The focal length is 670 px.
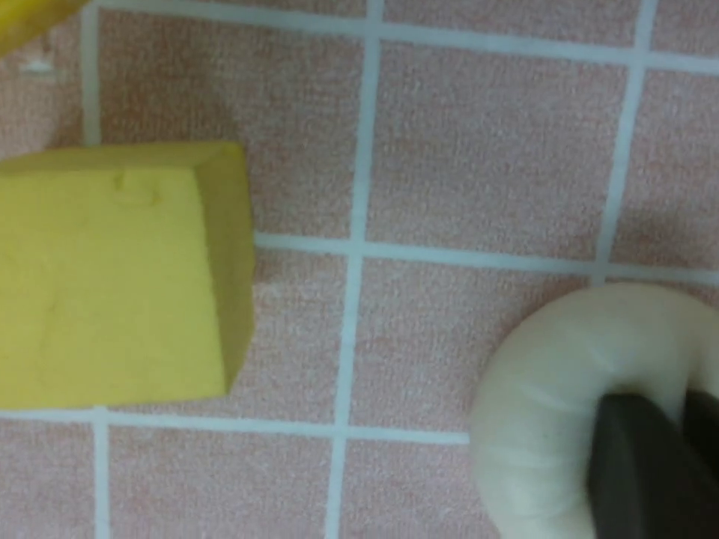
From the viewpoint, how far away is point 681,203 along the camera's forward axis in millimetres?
123

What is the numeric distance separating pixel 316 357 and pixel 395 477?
3.1 cm

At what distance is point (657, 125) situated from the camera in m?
0.119

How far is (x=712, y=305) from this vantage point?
128 mm

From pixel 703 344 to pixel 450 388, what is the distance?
4.7cm

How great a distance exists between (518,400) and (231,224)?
0.186 ft

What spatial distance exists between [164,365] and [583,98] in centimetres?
8.3

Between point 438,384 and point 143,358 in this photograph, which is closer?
point 143,358

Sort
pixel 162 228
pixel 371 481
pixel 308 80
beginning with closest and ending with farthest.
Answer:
pixel 162 228 → pixel 308 80 → pixel 371 481

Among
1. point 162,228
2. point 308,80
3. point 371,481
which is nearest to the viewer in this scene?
point 162,228

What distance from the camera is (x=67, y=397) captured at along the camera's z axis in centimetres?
9.9

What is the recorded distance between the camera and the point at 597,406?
4.41 inches

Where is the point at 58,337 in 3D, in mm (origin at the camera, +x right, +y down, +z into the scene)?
(-42, 10, 96)

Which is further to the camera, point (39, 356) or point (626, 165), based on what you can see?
point (626, 165)

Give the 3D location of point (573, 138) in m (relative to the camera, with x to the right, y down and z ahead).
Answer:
(0.038, -0.024, 0.121)

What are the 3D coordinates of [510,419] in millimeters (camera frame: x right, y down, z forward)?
(26, 26, 116)

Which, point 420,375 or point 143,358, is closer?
point 143,358

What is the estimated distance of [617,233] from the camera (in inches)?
4.92

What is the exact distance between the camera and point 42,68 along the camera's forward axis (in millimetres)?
120

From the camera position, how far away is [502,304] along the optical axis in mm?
129

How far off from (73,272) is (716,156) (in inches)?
4.28

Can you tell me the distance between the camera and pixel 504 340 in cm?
13.0

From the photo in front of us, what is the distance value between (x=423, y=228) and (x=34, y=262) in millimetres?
65
